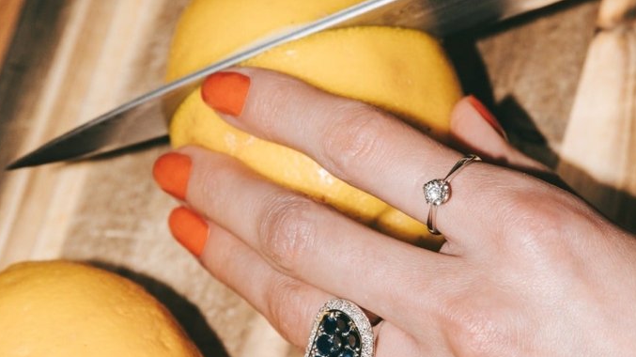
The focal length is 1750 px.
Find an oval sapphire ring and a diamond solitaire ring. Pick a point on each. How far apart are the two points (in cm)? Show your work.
Oval sapphire ring: pixel (338, 353), depth ~ 39.9 cm
Diamond solitaire ring: pixel (442, 191), depth ~ 38.8 cm
Gap in the image plane ~ 4.4 cm
Depth gap = 39.9 - 38.8 = 1.1 cm
Distance = sqrt(gap in the image plane**2 + depth gap**2) = sqrt(4.4**2 + 1.1**2) = 4.5 cm
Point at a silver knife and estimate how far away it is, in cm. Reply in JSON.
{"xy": [441, 0], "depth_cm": 42.8}
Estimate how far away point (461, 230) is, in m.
0.39
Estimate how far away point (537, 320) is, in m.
0.38
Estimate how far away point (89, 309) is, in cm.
41.4
